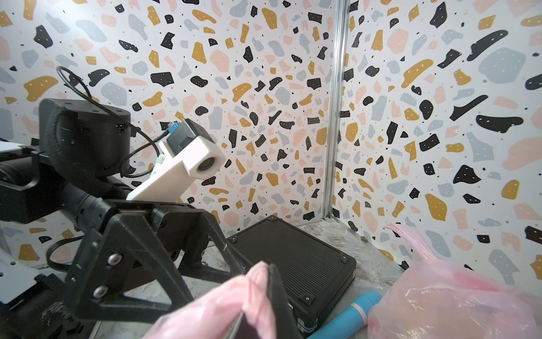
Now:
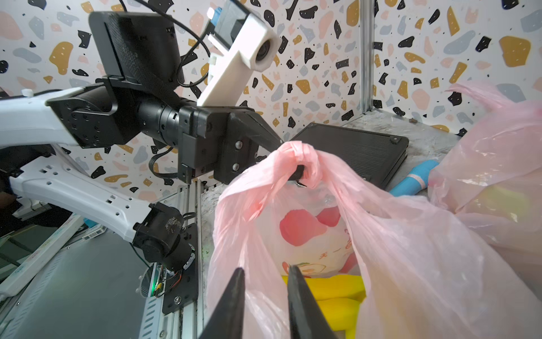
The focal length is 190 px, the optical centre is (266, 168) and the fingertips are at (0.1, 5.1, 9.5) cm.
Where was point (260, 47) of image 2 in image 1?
[202, 162]
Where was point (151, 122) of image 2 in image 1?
[72, 203]
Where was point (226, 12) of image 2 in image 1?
[181, 128]
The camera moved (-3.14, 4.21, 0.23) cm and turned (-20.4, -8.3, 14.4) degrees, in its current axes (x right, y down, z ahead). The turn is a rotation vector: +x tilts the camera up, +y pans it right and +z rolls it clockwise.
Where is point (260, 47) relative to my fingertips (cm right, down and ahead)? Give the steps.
Match in image 1: (202, 162)
Lens distortion: small, but non-square pixels can throw off triangulation
Depth by eye ≈ 15.7 cm
Right of the camera ≈ -0.5 cm
Down from the camera ≈ -9.3 cm
Offset = (right, down, depth) − fingertips = (-0.5, -9.3, 15.7) − (0.1, 5.1, 9.5) = (-0.6, -14.4, 6.2) cm
Between the fingers? no
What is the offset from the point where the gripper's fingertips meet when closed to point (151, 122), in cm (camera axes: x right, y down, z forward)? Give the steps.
Match in image 1: (72, 203)
Lens distortion: small, but non-square pixels can throw off triangulation
Depth by eye ≈ 21.2 cm
Right of the camera ≈ -12.9 cm
Down from the camera ≈ -4.8 cm
Offset = (right, down, depth) − fingertips = (-12.9, -4.8, 21.2) − (0.1, 5.1, 9.5) = (-13.0, -9.9, 11.7) cm
Between the fingers? no
